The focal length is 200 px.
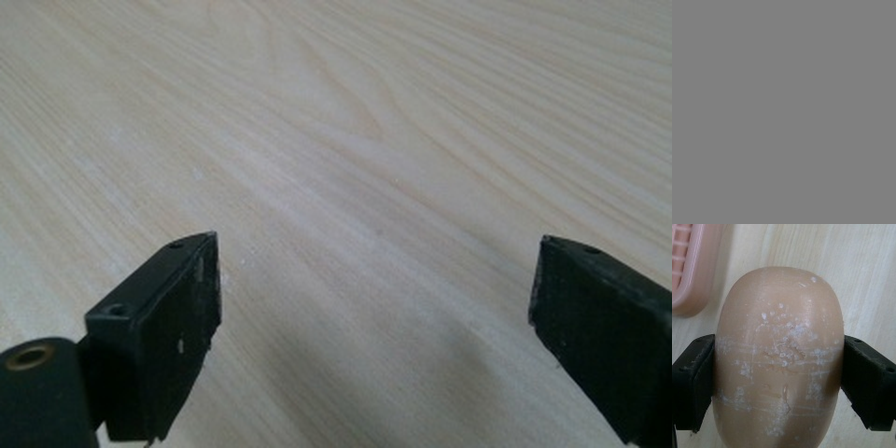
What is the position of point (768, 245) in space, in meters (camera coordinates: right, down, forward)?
(-0.011, -0.065, 0.146)

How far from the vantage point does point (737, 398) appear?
7.5 cm

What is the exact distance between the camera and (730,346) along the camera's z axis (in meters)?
0.074

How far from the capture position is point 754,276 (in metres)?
0.079

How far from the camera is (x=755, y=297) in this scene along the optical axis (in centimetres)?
7.4

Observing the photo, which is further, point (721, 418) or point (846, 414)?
point (846, 414)

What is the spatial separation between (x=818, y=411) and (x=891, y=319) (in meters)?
0.109

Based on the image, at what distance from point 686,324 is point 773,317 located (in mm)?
95

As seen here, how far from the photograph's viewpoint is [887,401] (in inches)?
2.88

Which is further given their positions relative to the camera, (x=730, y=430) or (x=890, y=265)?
(x=890, y=265)

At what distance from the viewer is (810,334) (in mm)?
75

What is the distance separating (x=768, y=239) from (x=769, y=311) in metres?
0.095

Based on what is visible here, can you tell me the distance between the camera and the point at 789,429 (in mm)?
76

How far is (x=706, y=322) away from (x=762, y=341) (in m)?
0.085

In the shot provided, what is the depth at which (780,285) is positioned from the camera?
0.076 metres

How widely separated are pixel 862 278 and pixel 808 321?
10.0 centimetres

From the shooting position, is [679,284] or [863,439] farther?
[863,439]

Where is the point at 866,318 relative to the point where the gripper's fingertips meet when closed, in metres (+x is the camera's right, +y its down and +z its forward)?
(0.065, -0.020, 0.042)

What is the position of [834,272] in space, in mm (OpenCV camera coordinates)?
(36, -46, 152)

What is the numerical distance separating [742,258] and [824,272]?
60 millimetres

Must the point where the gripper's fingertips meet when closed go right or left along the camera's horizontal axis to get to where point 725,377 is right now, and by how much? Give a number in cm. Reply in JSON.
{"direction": "left", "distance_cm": 1.7}

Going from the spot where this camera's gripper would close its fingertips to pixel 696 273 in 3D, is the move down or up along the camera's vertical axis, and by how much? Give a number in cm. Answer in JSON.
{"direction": "up", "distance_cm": 4.3}

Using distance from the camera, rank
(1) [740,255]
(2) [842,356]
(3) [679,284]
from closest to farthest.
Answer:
1. (2) [842,356]
2. (3) [679,284]
3. (1) [740,255]

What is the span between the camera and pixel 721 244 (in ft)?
0.462

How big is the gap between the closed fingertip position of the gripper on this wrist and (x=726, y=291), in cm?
6.1

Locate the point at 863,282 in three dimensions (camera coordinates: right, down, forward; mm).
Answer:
(57, -39, 155)

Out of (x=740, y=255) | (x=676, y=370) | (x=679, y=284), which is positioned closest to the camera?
(x=676, y=370)
